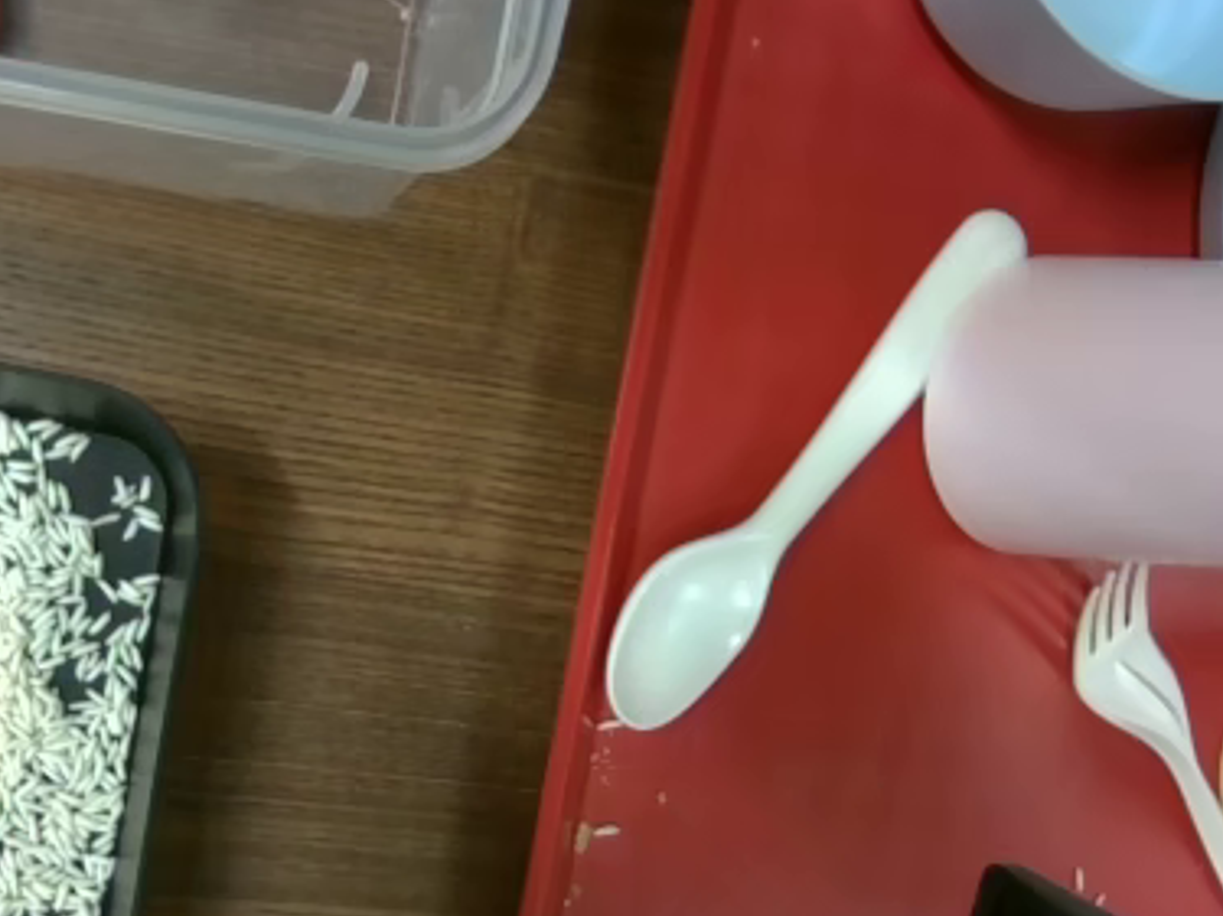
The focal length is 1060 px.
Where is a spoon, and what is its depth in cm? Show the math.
Pixel: (696, 604)
Endpoints: (616, 713), (992, 212)
Size in the image = sqrt((992 - 616)^2 + (713 - 212)^2) = 626 px
Actual size ≈ 15.7 cm
Distance from the camera = focal length * actual size / size in the image = 1060 * 15.7 / 626 = 26.6 cm
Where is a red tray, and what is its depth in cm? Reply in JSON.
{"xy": [891, 757], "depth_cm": 28.3}
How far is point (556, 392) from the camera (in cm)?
25.9
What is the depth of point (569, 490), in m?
0.262
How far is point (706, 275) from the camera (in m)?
0.261
